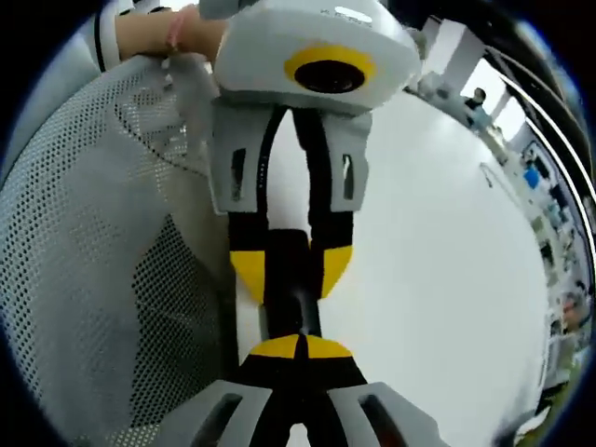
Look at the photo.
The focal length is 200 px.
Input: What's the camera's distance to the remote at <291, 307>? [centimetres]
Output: It's roughly 12.7 cm from the lens.
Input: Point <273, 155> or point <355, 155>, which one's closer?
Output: Point <355, 155> is closer to the camera.
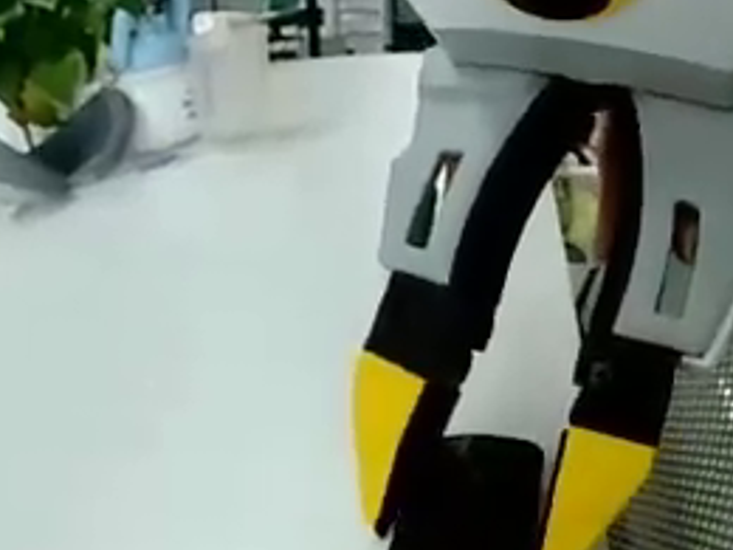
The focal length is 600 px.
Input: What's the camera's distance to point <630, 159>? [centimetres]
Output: It's roughly 14.1 cm from the lens.
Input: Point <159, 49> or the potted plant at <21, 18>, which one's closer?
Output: The potted plant at <21, 18> is closer to the camera.
